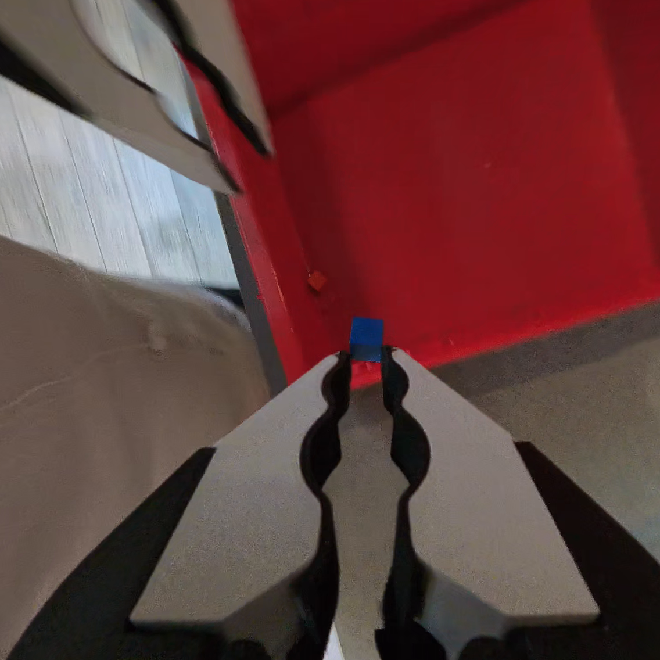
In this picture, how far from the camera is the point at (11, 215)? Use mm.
~1822 mm

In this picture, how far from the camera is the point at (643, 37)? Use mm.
~279 mm

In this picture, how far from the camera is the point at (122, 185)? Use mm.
~1682 mm

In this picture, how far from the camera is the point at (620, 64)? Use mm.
~283 mm

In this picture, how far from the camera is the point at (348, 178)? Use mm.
~334 mm

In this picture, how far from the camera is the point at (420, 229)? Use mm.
~318 mm

